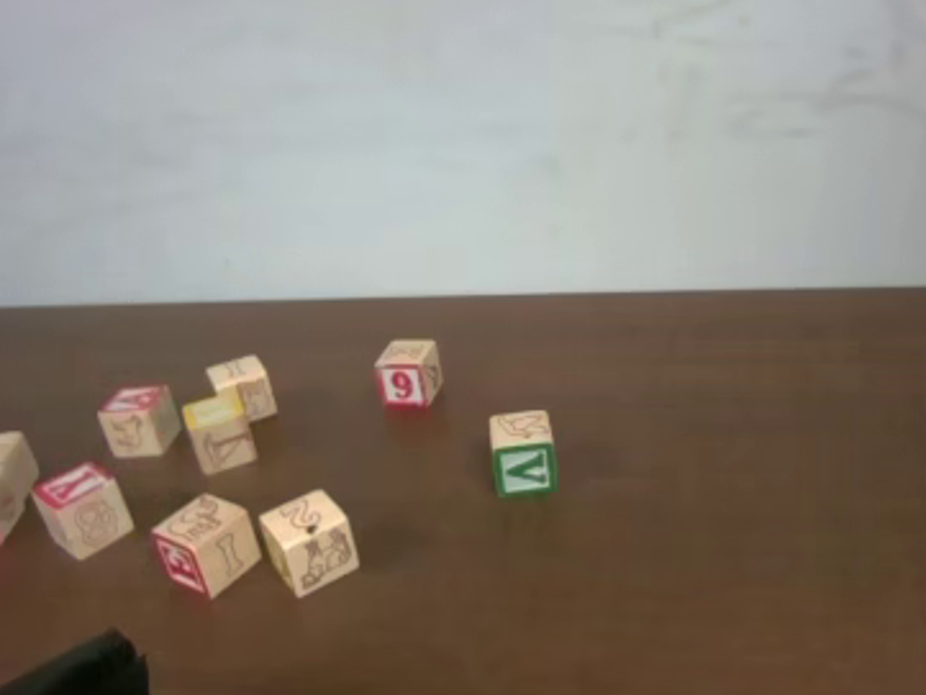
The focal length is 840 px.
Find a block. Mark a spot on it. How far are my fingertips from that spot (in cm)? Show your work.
Where the fingertips would meet: pixel (539, 683), depth ≈ 9.5 cm
Block: pixel (306, 534), depth ≈ 35.4 cm
Ahead = object depth − fingertip depth = 35.4 − 9.5 = 25.9 cm
Right of the fingertips ≈ -10.0 cm
Down from the fingertips ≈ 3.2 cm
Straight-line distance = √(ahead² + right² + down²) = √(25.9² + (-10.0)² + 3.2²) = 27.9 cm
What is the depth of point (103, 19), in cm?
58.0
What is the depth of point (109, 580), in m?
0.38
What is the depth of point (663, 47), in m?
0.54
